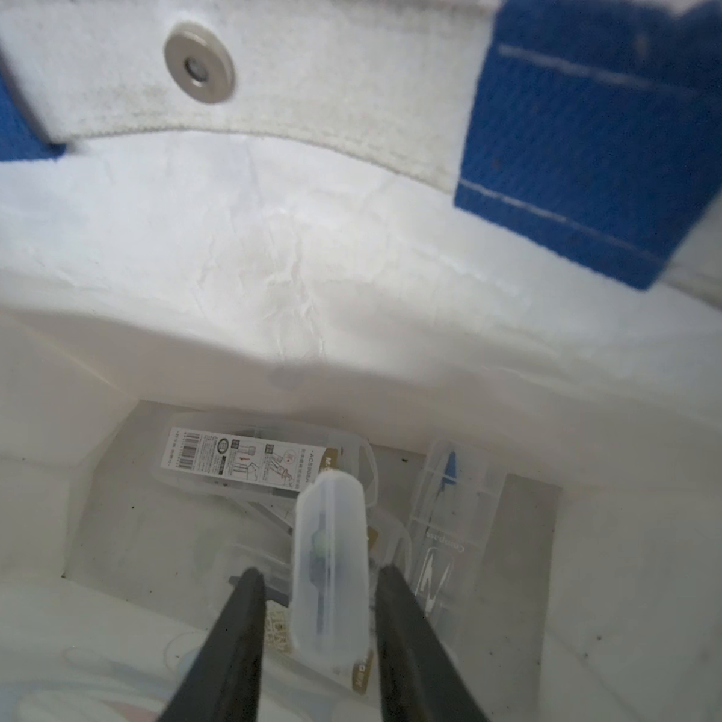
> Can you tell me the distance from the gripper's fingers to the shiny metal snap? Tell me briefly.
About 4.3 inches.
